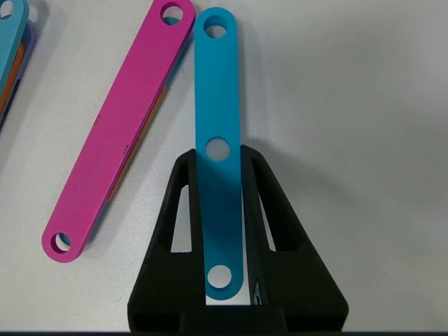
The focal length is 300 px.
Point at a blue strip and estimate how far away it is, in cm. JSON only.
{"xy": [218, 140], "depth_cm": 12.8}
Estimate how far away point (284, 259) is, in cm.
8.2
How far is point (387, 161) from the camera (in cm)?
12.7
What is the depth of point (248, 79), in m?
0.134
